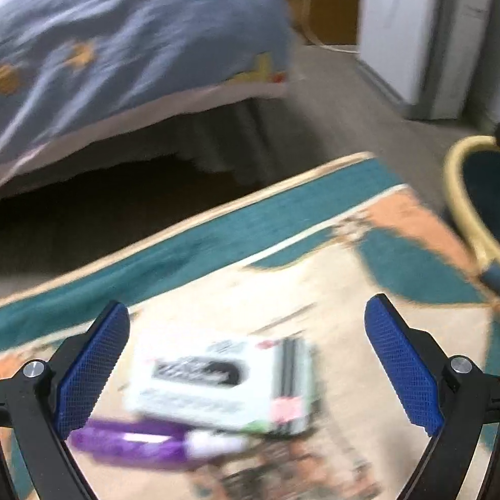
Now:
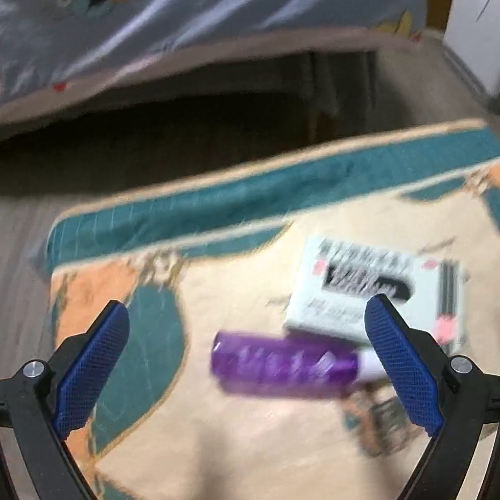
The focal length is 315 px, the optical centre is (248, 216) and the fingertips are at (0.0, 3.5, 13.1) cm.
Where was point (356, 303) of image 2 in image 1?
[185, 389]
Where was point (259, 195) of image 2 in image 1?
[105, 289]
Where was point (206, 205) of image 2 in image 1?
[65, 303]
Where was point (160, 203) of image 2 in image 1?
[36, 301]
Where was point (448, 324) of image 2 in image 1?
[290, 403]
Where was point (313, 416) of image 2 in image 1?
[167, 485]
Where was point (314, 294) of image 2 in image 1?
[146, 383]
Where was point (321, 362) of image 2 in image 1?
[165, 440]
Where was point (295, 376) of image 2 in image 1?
[146, 451]
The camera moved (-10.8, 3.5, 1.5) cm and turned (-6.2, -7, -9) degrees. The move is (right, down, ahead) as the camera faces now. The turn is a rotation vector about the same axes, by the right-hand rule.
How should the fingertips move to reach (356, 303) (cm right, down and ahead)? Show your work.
In image 1: (185, 389)
Lens distortion: too large to triangulate
Depth ≈ 19.5 cm
Right of the camera ≈ 7.1 cm
Down from the camera ≈ 5.7 cm
From the fingertips = (right, down, depth) - fingertips = (7.1, 5.7, 19.5) - (0.0, 3.5, 13.1) = (7.1, 2.2, 6.4) cm
Between the fingers? no
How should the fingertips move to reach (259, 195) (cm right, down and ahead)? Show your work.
In image 1: (105, 289)
Lens distortion: too large to triangulate
Depth ≈ 26.3 cm
Right of the camera = (x - centre x) * depth / focal length = (259 - 248) * 26.3 / 315 = 0.9 cm
Down from the camera = (y - centre y) * depth / focal length = (195 - 216) * 26.3 / 315 = -1.8 cm
From the fingertips = (right, down, depth) - fingertips = (0.9, -1.8, 26.3) - (0.0, 3.5, 13.1) = (0.9, -5.3, 13.2) cm
Between the fingers? no
